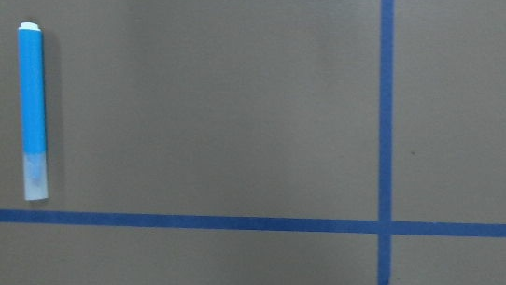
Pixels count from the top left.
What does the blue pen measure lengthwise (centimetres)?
13.6 cm.
